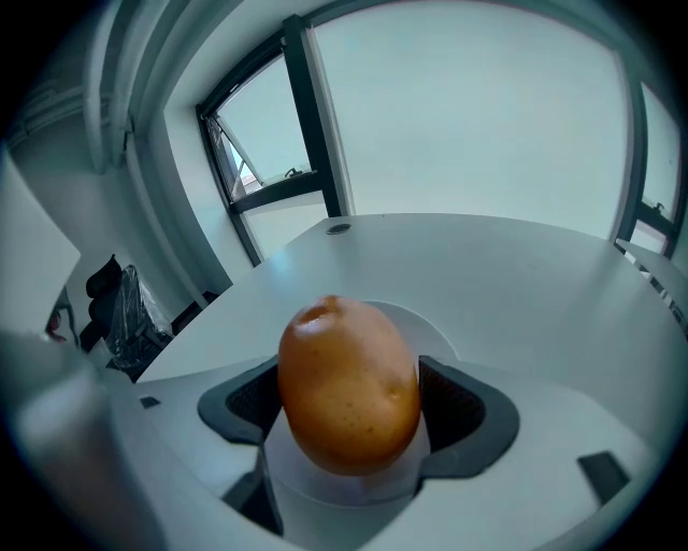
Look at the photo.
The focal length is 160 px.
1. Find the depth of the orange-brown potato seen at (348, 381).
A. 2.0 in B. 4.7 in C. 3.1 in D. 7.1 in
A. 2.0 in
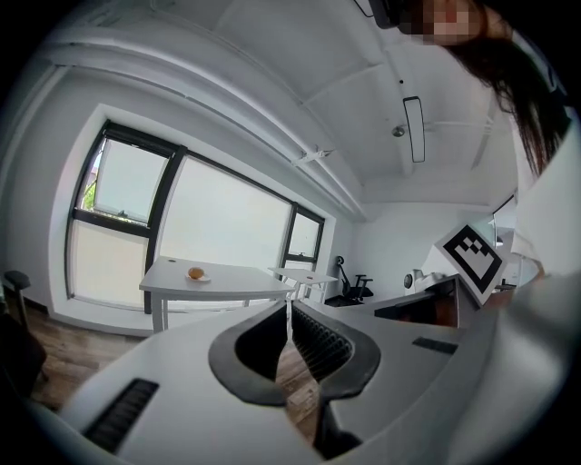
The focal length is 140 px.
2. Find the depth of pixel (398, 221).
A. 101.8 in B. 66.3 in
A. 101.8 in
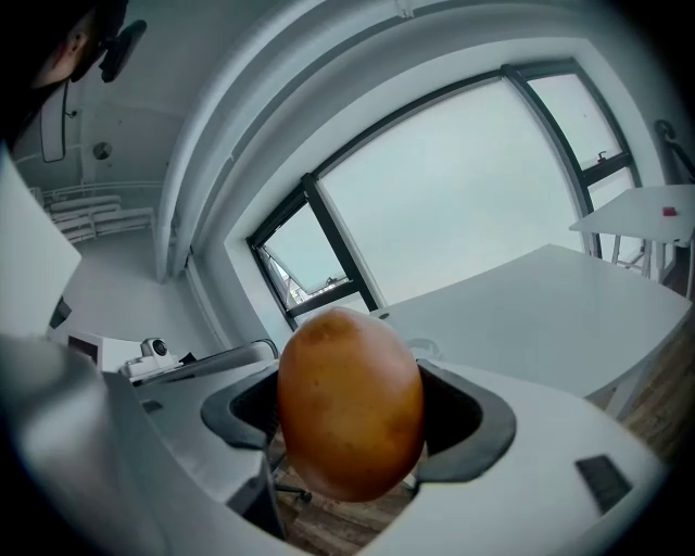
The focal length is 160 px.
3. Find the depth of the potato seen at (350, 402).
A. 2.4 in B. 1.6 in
A. 2.4 in
